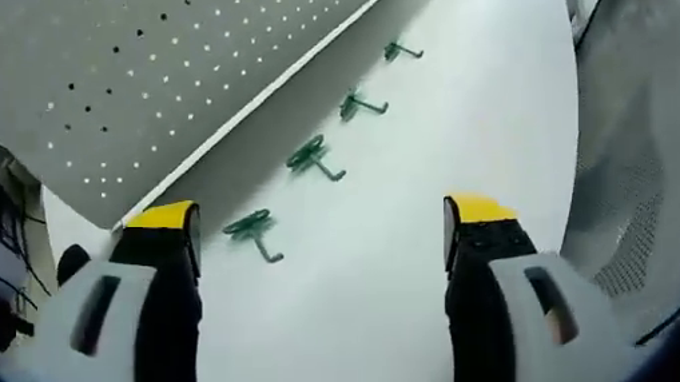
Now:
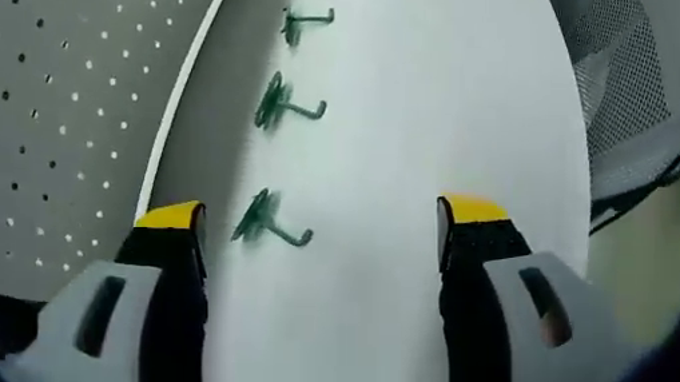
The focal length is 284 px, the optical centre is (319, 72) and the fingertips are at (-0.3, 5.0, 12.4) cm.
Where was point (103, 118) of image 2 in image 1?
[178, 102]
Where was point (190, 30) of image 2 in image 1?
[272, 72]
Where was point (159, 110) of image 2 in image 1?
[220, 121]
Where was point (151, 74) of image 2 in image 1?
[229, 91]
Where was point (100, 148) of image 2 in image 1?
[164, 122]
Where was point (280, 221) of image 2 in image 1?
[265, 239]
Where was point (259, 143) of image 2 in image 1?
[282, 179]
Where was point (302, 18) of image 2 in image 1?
[360, 102]
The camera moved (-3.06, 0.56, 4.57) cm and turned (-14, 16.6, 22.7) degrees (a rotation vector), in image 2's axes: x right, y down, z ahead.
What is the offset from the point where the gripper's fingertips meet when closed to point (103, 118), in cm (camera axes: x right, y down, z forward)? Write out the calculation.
In image 1: (178, 102)
Lens distortion: too large to triangulate
Estimated depth ≈ 16.5 cm
Right of the camera ≈ -16.2 cm
Down from the camera ≈ 3.4 cm
From the fingertips = (right, down, depth) − fingertips = (-16.2, 3.4, 16.5) − (-0.3, 5.0, 12.4) = (-15.9, -1.6, 4.1) cm
If I closed now, would that point be between the fingertips? no
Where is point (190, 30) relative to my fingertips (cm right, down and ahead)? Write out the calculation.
In image 1: (272, 72)
Lens distortion: too large to triangulate
Estimated depth ≈ 26.3 cm
Right of the camera ≈ -13.0 cm
Down from the camera ≈ -4.3 cm
From the fingertips = (right, down, depth) − fingertips = (-13.0, -4.3, 26.3) − (-0.3, 5.0, 12.4) = (-12.7, -9.3, 13.9) cm
If I closed now, would that point be between the fingertips? no
